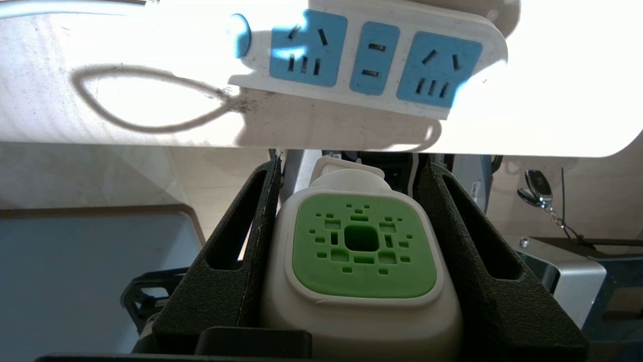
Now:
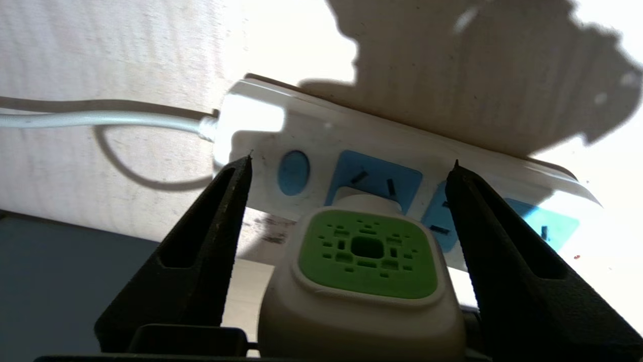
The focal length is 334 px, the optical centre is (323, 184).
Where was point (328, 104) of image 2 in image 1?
out of view
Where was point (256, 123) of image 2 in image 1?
out of view
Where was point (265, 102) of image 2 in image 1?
out of view
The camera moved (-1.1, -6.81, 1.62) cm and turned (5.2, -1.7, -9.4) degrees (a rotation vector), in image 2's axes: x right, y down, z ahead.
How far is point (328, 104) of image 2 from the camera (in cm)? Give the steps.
Same point in image 1: out of view, so can't triangulate
Depth ≈ 15.1 cm
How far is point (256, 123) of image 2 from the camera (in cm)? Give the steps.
Same point in image 1: out of view, so can't triangulate
Depth ≈ 14.2 cm
